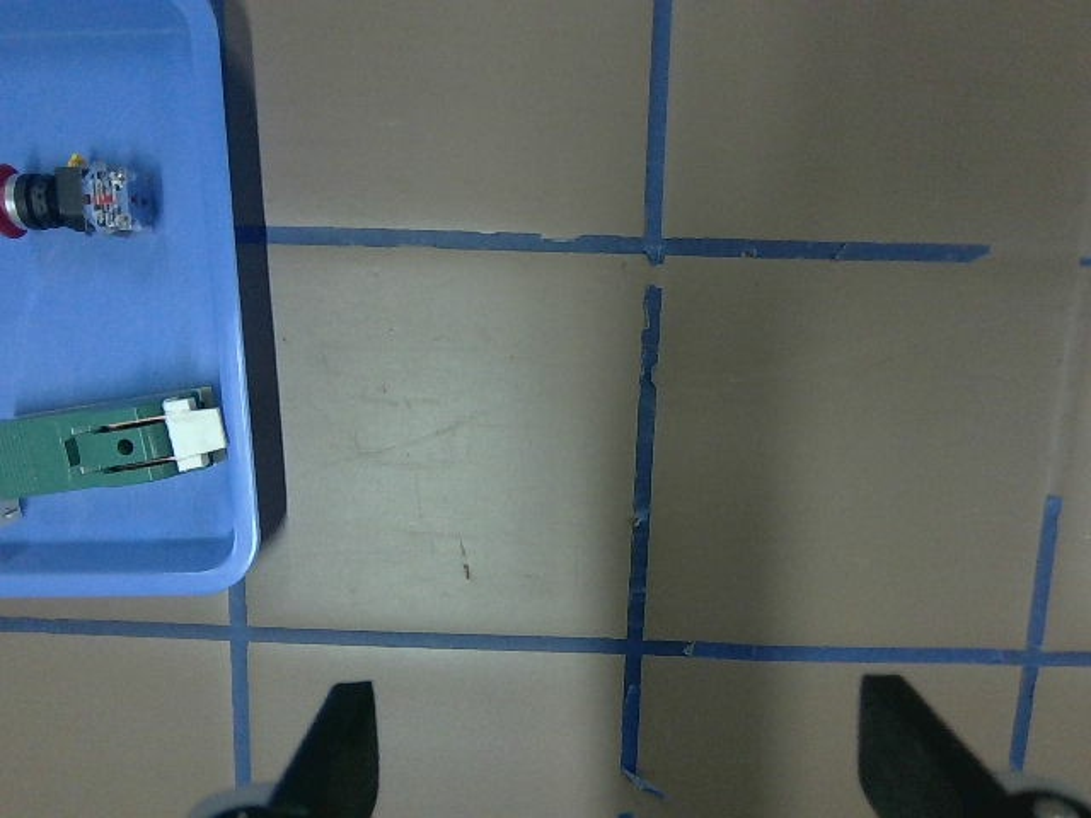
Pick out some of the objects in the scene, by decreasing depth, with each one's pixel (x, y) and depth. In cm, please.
- blue plastic tray: [137, 84]; 42.9 cm
- green plastic relay socket: [152, 440]; 41.7 cm

